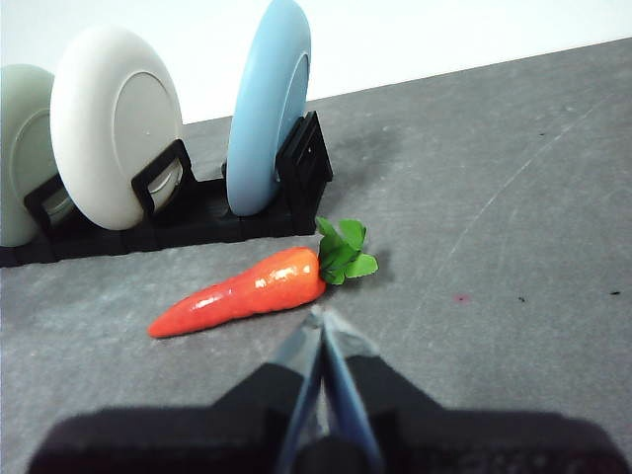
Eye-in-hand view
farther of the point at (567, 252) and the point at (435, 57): The point at (435, 57)
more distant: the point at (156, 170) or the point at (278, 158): The point at (156, 170)
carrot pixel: (242, 292)
